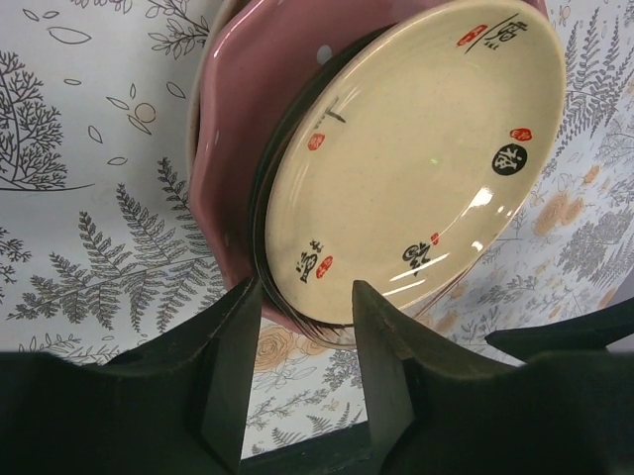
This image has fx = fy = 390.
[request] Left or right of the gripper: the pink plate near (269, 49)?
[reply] left
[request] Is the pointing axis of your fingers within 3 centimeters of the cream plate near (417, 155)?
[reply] no
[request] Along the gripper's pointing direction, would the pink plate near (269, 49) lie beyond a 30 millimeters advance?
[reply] yes
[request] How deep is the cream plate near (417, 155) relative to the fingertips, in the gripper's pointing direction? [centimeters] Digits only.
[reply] 6.4
